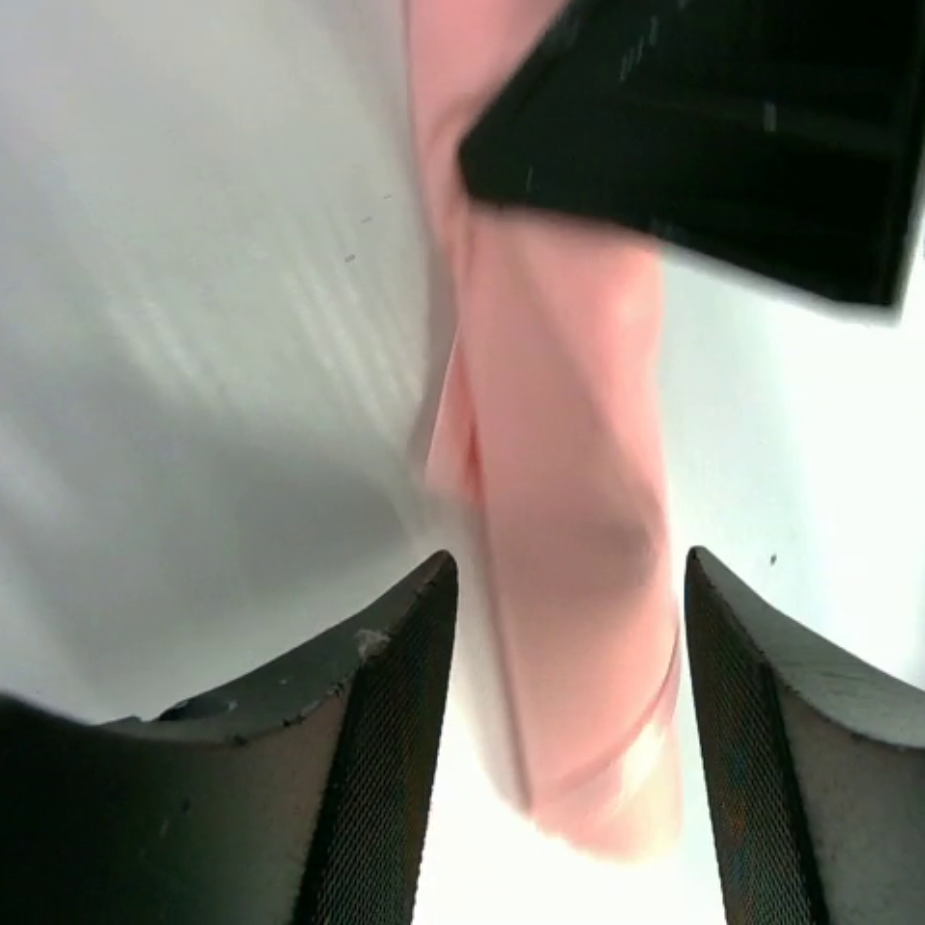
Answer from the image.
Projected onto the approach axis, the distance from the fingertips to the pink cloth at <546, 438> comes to 1 inch.
